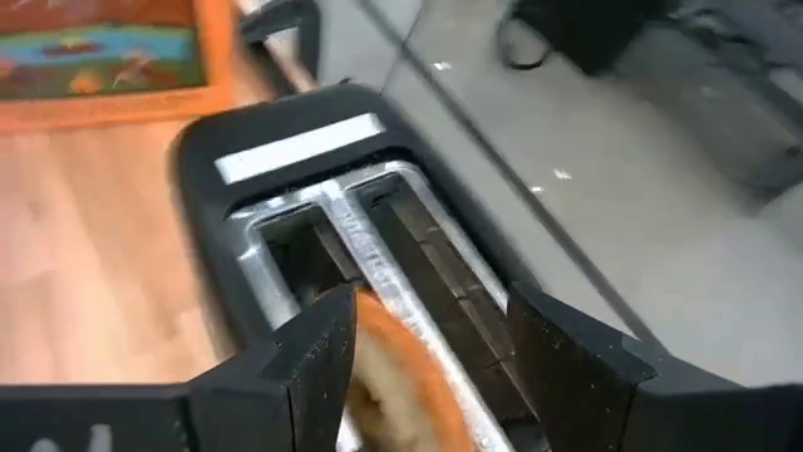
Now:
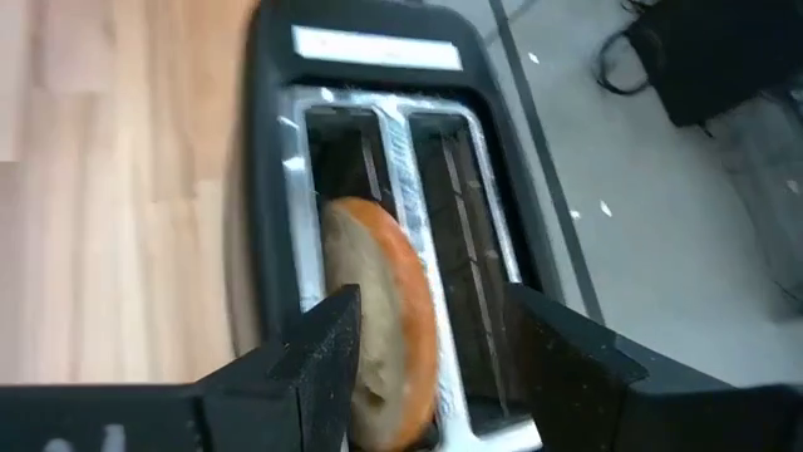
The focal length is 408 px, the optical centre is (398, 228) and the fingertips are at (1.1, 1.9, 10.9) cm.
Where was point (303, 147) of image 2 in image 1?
[265, 259]
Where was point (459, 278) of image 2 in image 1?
[454, 314]
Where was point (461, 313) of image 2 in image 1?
[464, 344]
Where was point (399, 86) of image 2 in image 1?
[329, 170]
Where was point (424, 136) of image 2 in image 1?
[369, 201]
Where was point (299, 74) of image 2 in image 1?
[235, 200]
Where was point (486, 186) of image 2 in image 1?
[443, 227]
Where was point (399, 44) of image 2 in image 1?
[315, 135]
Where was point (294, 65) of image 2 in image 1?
[229, 194]
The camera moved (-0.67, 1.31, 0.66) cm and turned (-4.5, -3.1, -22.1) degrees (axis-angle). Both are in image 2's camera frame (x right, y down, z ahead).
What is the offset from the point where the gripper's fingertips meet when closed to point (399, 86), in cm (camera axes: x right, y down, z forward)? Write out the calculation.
Same point in image 1: (329, 170)
Lens distortion: small
With the camera's turn undone = (329, 170) rotated by (4.5, 3.1, 22.1) degrees = (383, 120)
Parallax in y = 120 − 86 = 34 px
Pixels from centre = 120 − 228 = -108 px
Depth = (focal length × move down − pixels from centre × move ahead) / parallax = (408 × 1.31 − (-108) × 0.66) / 34 = (534.48 − (-71.28)) / 34 = 605.76 / 34 = 17.8 cm
Right of the camera = (x − centre x) × depth / focal length = (399 − 398) × 17.8 / 408 = 0.0 cm
Down from the camera = (y − centre y) × depth / focal length = (86 − 228) × 17.8 / 408 = -6.2 cm
Offset = (right, down, depth) − fingertips = (0.0, -6.2, 17.8) − (1.1, 1.9, 10.9) = (-1.1, -8.1, 6.9) cm
Would the fingertips close on that exact spot? no
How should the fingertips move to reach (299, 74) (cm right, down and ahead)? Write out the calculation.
Same point in image 1: (235, 200)
Lens distortion: small
With the camera's turn undone = (235, 200) rotated by (4.5, 3.1, 22.1) degrees = (286, 114)
Parallax in y = 114 − 74 = 40 px
Pixels from centre = 114 − 228 = -114 px
Depth = (focal length × move down − pixels from centre × move ahead) / parallax = (408 × 1.31 − (-114) × 0.66) / 40 = (534.48 − (-75.24)) / 40 = 609.72 / 40 = 15.2 cm
Right of the camera = (x − centre x) × depth / focal length = (299 − 398) × 15.2 / 408 = -3.7 cm
Down from the camera = (y − centre y) × depth / focal length = (74 − 228) × 15.2 / 408 = -5.7 cm
Offset = (right, down, depth) − fingertips = (-3.7, -5.7, 15.2) − (1.1, 1.9, 10.9) = (-4.8, -7.6, 4.3) cm
Would the fingertips close on that exact spot? no
